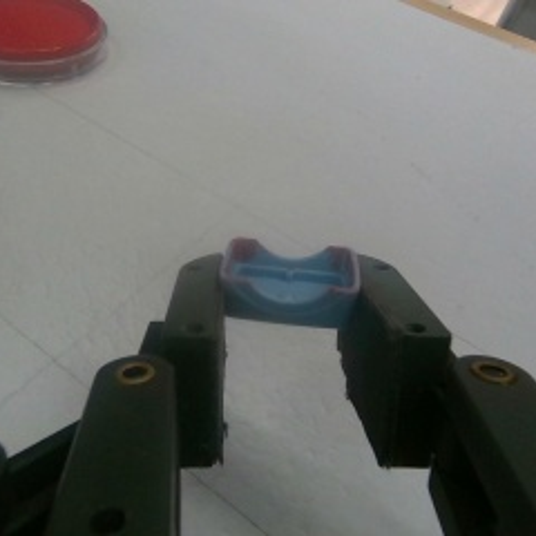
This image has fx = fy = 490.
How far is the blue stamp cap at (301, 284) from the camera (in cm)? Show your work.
True size ≈ 2.3 cm
Endpoints: (221, 277), (359, 289)
Size in pixels = √((359 − 221)² + (289 − 277)²) = 139 px
Depth = focal length × true size ÷ size in pixels = 490 × 2.3 ÷ 139 = 8.1 cm
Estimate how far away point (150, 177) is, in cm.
19.8
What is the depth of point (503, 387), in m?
0.06
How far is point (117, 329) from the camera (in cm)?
14.9
